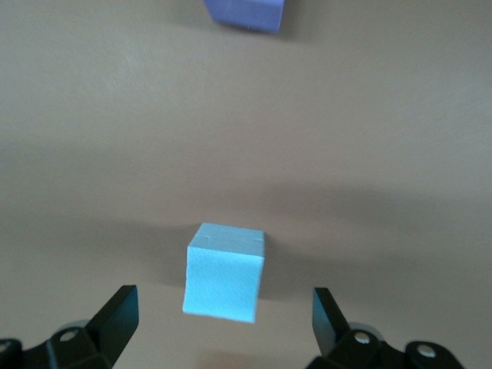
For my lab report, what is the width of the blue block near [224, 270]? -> Around 5.8 centimetres, I'd say.
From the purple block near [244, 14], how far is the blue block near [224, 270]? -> About 19.7 centimetres.
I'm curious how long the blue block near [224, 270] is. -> Best guess, 8.2 centimetres.
